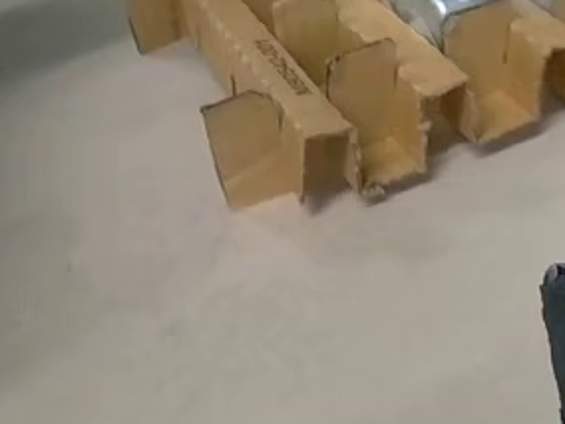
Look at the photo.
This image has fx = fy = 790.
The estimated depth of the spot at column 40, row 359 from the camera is 10.0 inches.
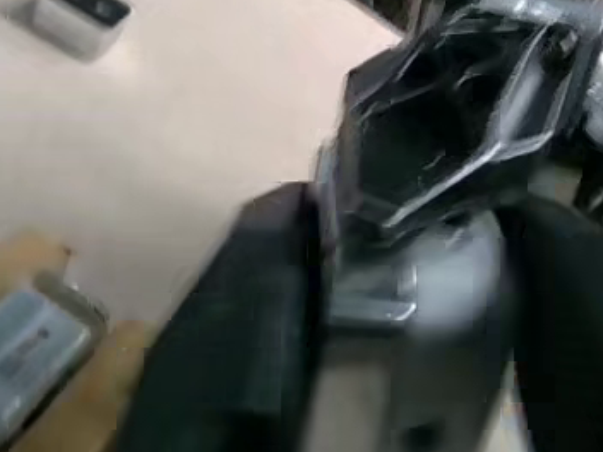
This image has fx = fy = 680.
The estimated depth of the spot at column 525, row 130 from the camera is 3.3 inches.
